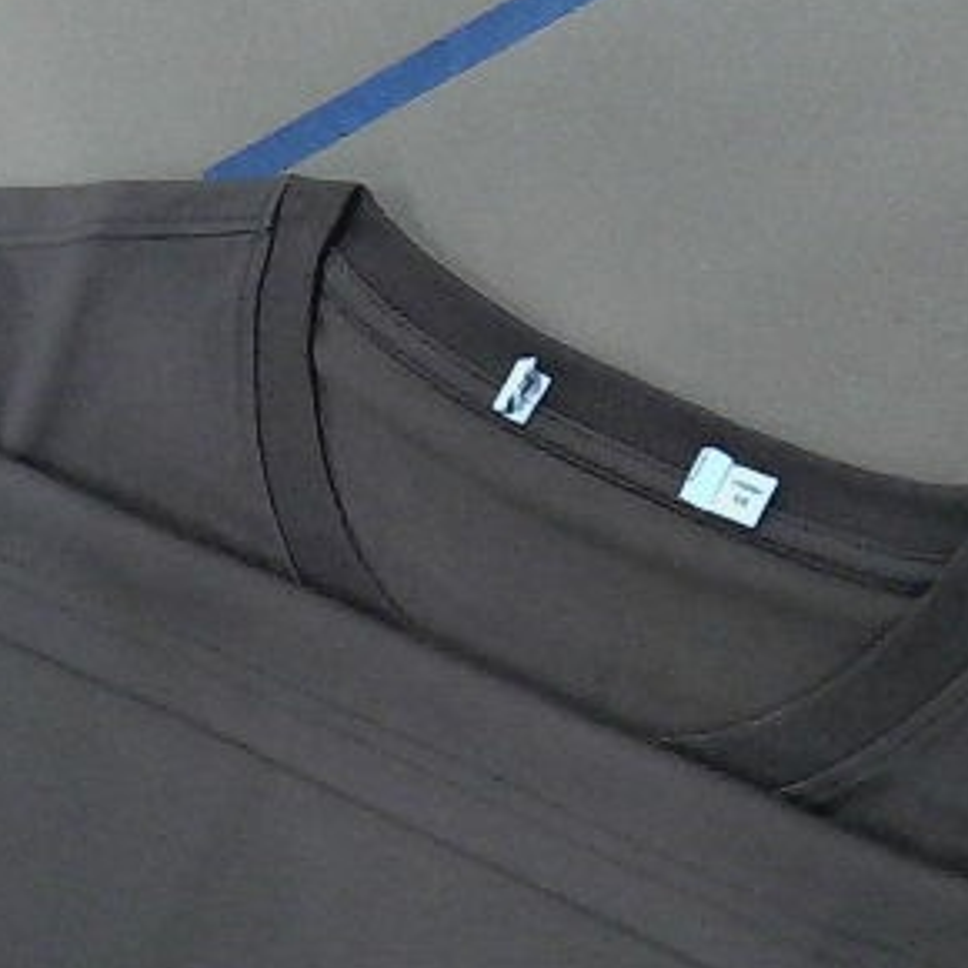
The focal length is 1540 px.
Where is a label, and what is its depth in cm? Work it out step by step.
Location: (722, 489)
Endpoints: (693, 471), (765, 506)
Apparent span = sqrt((765 - 693)^2 + (506 - 471)^2) = 80 px
Actual span: about 1.8 cm
Depth = focal length * actual span / apparent span = 1540 * 1.8 / 80 = 34.6 cm
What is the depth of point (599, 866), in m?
0.35
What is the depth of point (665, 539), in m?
0.35
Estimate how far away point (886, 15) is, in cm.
33.1
